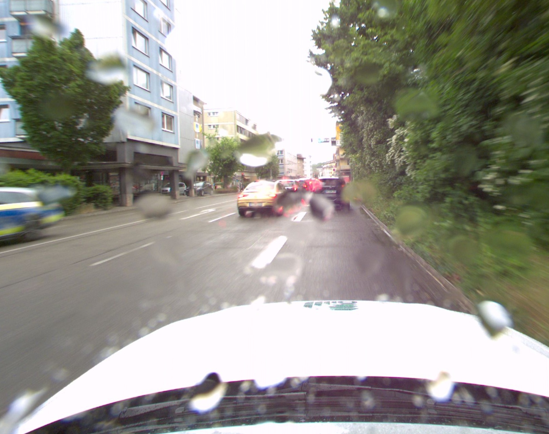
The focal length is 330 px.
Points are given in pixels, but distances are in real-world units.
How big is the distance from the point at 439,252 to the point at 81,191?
66.3 feet

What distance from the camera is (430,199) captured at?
5852 millimetres

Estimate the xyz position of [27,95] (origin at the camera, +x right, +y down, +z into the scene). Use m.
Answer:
(-12.07, -6.11, 17.89)

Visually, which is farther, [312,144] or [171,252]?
[312,144]

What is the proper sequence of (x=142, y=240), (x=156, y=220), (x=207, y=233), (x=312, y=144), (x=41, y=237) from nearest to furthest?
(x=142, y=240), (x=207, y=233), (x=41, y=237), (x=156, y=220), (x=312, y=144)

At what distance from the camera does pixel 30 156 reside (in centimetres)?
2267

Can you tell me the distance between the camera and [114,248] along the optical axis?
8340 mm

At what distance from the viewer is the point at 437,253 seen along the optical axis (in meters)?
4.85

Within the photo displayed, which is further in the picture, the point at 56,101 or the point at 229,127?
the point at 229,127

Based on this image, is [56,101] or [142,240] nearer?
[142,240]

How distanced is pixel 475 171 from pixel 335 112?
12843mm

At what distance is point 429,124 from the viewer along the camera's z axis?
5431 mm

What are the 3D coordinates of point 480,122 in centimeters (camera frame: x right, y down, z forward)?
(285, -127, 404)

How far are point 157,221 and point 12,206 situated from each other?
14.2 ft

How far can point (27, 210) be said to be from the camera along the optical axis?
10.0 meters

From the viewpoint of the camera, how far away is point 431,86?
5.78 meters

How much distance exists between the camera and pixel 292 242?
26.3 feet

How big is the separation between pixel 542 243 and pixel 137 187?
109ft

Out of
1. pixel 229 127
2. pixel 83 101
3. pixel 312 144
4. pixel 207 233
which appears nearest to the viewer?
pixel 207 233

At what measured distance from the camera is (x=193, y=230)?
1050 cm

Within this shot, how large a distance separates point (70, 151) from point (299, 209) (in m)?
14.3

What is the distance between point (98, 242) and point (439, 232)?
8.30 meters

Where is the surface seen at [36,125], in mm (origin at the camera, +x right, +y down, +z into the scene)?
(-12080, -4809, 18702)
